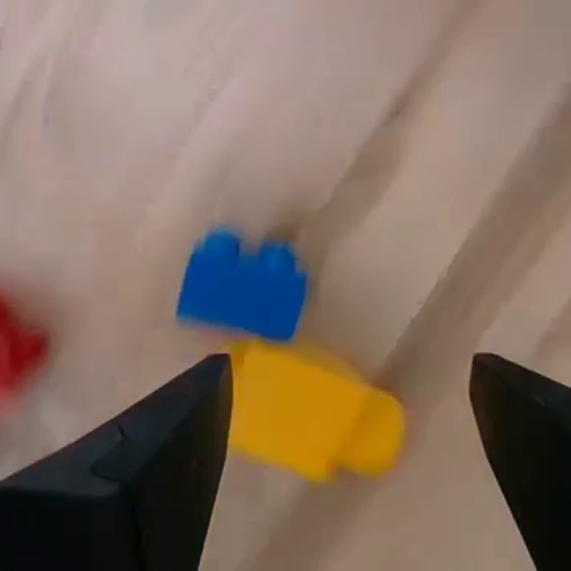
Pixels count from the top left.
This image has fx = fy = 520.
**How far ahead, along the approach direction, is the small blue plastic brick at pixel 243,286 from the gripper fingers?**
Estimated 2.9 cm.

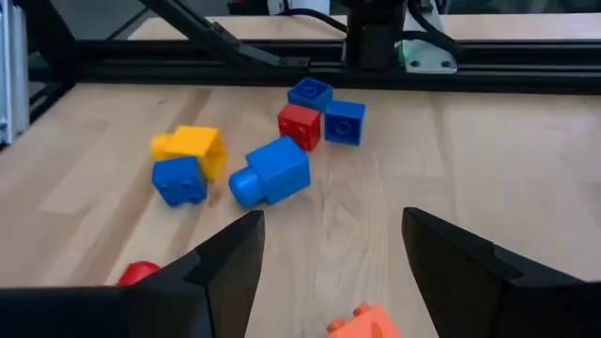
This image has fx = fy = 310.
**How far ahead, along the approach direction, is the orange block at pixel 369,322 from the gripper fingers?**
Estimated 1.6 cm.

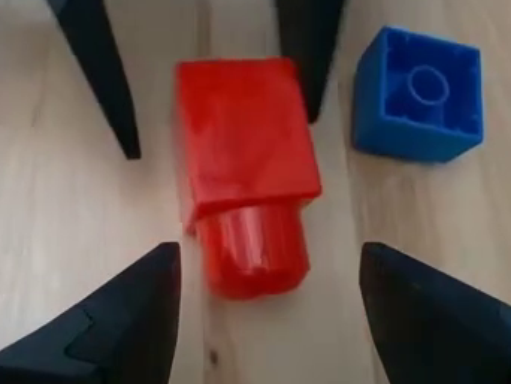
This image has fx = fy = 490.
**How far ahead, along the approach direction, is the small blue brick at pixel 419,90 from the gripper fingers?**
Estimated 5.2 cm.

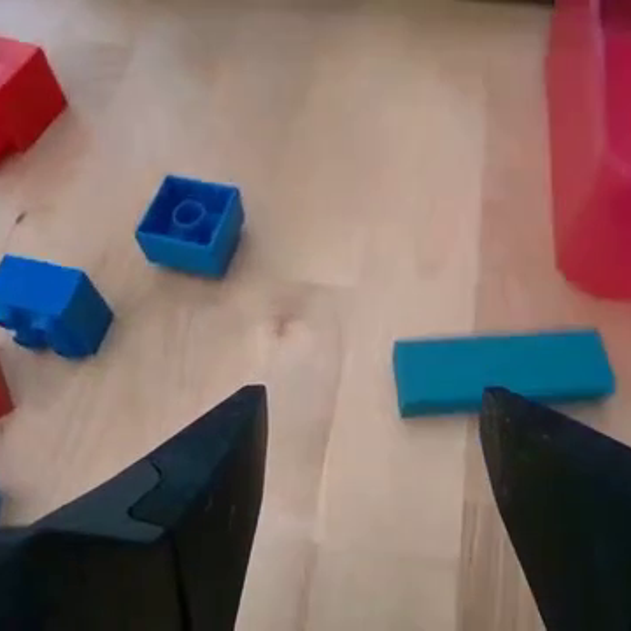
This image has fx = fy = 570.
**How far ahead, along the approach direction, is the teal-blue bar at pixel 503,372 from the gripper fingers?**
Estimated 7.8 cm.

